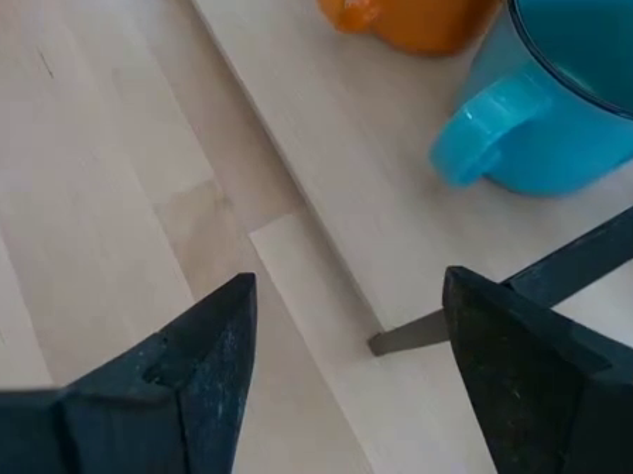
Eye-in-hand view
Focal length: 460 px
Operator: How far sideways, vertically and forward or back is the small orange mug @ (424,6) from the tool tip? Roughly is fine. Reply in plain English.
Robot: 6 centimeters to the right, 8 centimeters up and 19 centimeters forward in the hand's frame.
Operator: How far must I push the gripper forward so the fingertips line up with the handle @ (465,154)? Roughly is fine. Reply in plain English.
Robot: Around 12 centimeters to go.
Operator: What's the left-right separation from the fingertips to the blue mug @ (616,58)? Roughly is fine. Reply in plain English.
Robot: I'd say 16 centimeters to the right.
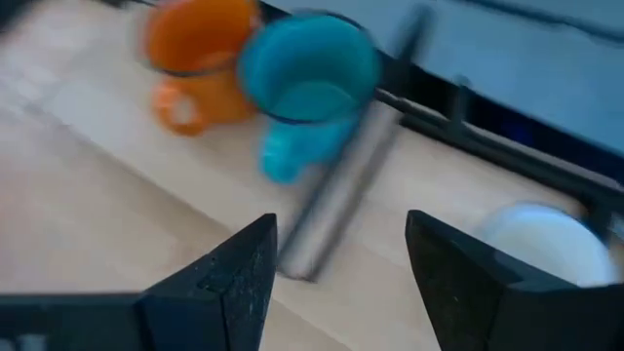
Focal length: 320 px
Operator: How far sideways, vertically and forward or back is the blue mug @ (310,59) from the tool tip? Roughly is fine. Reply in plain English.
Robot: 1 centimeter to the left, 5 centimeters up and 23 centimeters forward in the hand's frame.
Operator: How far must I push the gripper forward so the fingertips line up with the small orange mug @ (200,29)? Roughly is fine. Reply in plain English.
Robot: Around 25 centimeters to go.
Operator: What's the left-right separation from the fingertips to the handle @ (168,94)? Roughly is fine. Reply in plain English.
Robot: I'd say 14 centimeters to the left.
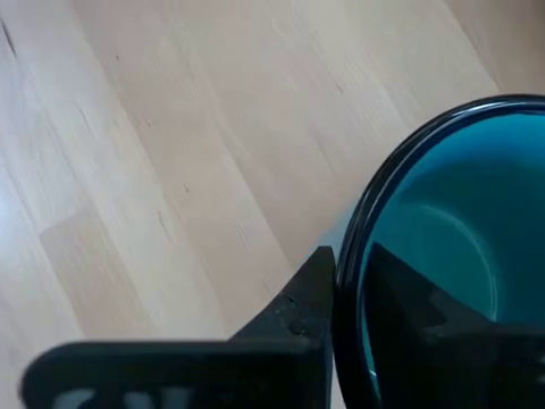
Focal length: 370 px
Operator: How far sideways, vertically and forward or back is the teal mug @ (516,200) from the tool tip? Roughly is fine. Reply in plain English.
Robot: 7 centimeters to the right, 1 centimeter up and 3 centimeters forward in the hand's frame.
